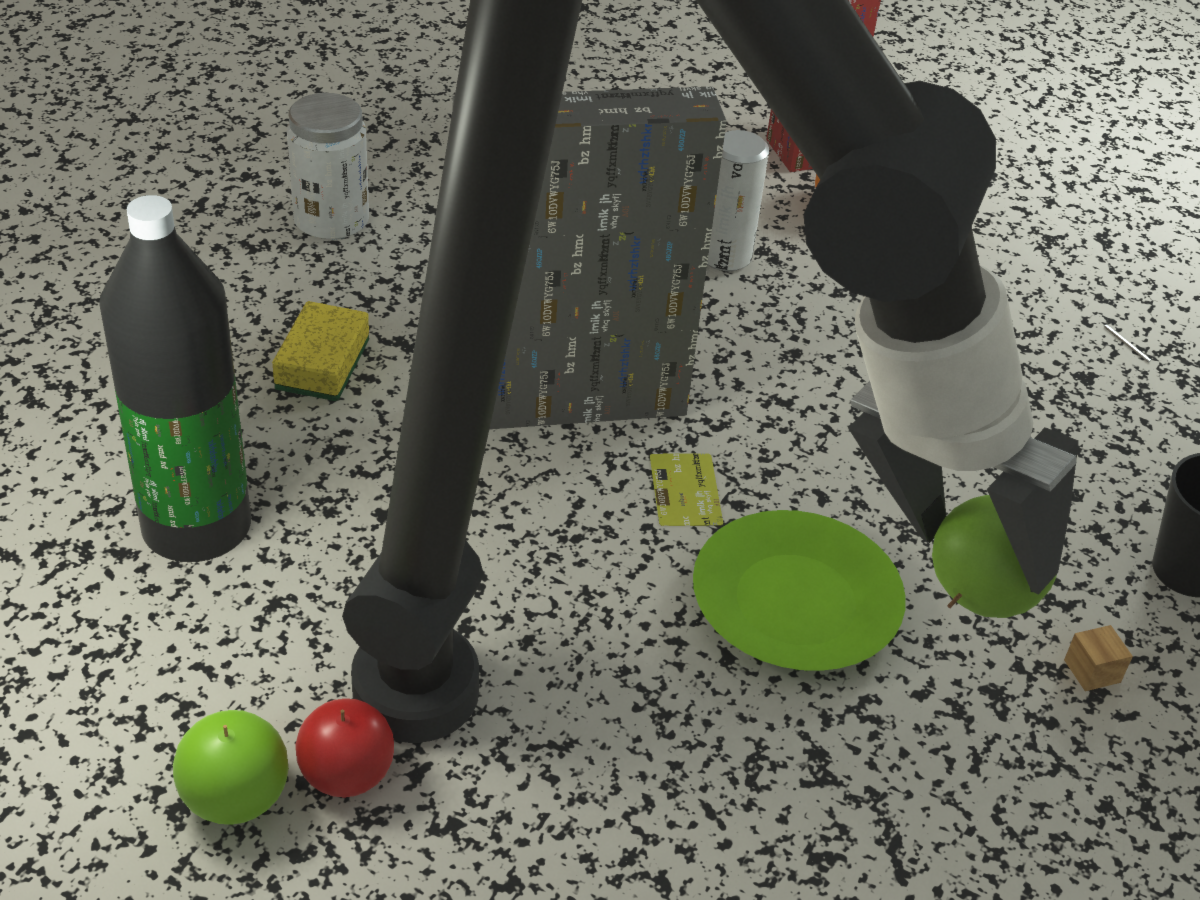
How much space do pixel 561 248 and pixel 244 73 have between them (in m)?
0.68

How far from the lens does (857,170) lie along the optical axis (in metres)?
0.72

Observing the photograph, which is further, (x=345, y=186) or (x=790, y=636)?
(x=345, y=186)

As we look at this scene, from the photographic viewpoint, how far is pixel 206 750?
43.73 inches

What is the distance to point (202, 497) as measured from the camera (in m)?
1.28

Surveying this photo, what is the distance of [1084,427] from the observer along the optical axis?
150.8cm

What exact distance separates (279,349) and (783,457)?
0.45 m

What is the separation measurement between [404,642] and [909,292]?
0.51 metres

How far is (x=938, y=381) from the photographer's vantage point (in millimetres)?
797

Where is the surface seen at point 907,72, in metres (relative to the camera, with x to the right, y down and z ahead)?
(0.358, -0.440, 1.940)

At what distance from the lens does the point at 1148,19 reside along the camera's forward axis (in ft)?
6.79

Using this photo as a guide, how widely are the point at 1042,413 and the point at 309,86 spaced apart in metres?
0.87

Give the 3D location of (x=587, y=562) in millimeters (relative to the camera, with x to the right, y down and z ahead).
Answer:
(-10, 91, 1349)

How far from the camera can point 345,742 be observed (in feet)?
3.72

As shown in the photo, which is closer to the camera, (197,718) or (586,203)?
(197,718)

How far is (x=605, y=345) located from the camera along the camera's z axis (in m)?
1.41
